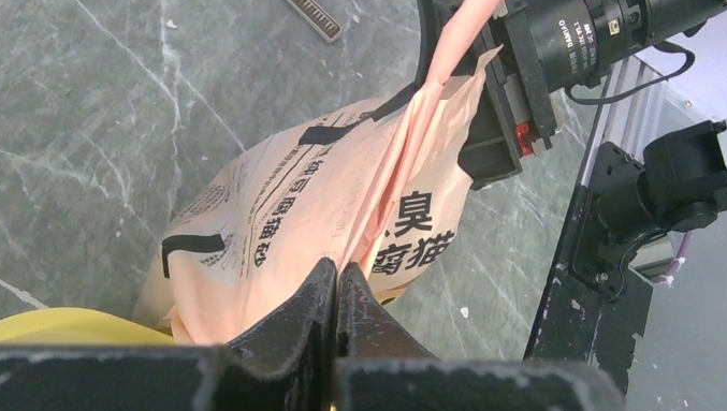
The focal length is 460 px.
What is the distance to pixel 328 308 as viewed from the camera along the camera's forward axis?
4.06 inches

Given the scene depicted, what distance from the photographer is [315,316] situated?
96mm

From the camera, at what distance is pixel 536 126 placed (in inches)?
9.81

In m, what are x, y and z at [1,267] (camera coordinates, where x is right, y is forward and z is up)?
(-0.254, 0.320, -0.044)

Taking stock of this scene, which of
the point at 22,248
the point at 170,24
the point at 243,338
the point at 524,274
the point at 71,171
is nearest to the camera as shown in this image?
the point at 243,338

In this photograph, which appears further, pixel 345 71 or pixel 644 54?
pixel 644 54

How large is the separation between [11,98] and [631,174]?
0.646 metres

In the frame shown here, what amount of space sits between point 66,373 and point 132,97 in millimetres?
419

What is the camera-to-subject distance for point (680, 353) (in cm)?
50.7

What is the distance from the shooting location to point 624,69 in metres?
0.662

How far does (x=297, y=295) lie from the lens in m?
0.109

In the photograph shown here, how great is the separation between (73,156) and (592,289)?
509 mm

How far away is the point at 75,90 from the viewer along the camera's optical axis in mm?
382

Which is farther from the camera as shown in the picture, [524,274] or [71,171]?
[524,274]

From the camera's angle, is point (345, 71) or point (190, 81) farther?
point (345, 71)

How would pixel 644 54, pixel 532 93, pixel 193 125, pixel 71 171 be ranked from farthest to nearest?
pixel 644 54 → pixel 193 125 → pixel 71 171 → pixel 532 93

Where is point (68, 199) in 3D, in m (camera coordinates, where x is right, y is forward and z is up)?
(-0.226, 0.351, 0.005)

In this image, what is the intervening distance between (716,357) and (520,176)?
0.309 meters

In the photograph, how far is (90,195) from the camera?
14.06 inches

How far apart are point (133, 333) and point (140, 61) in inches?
10.45

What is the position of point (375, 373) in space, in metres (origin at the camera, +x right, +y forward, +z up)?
(0.001, 0.033, -0.012)

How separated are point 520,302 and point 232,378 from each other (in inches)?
18.23

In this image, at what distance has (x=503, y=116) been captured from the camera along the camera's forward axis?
0.236 meters
